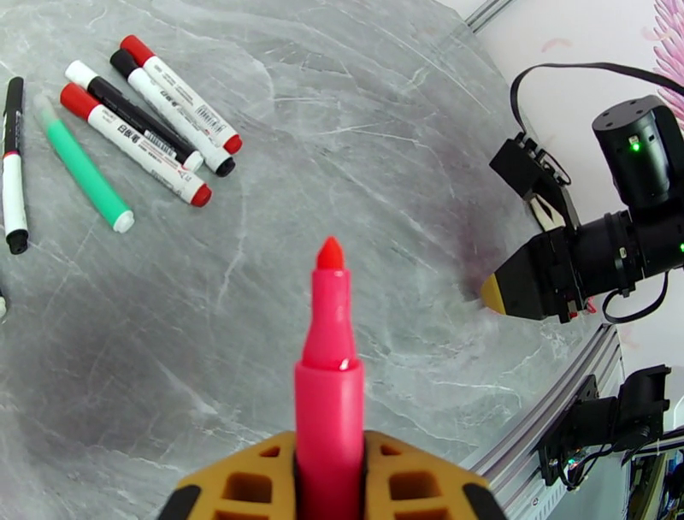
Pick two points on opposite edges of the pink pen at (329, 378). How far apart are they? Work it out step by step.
True size ≈ 1.4 cm
Edges: (295, 378), (363, 378)
Apparent size = 363 - 295 = 68 px
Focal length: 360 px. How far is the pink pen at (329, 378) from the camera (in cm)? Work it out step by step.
Distance from the camera = focal length * true size / apparent size = 360 * 1.4 / 68 = 7.4 cm
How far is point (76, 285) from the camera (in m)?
0.16
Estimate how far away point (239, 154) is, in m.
0.24
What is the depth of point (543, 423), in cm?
32.2
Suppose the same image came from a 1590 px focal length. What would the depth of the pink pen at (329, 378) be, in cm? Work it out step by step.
Distance from the camera = focal length * true size / apparent size = 1590 * 1.4 / 68 = 32.7 cm
